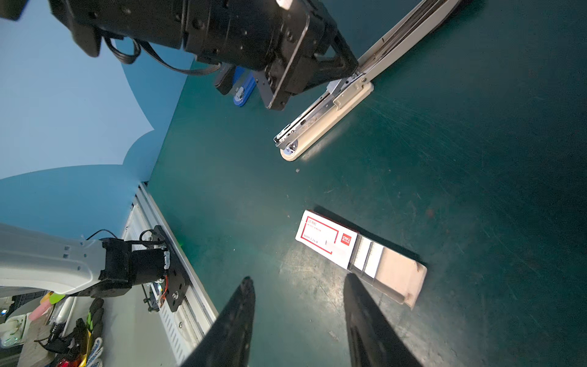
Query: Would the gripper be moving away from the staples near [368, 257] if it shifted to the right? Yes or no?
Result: No.
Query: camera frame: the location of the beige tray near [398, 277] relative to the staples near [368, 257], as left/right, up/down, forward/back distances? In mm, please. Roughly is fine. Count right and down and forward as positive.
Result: [+23, +12, -17]
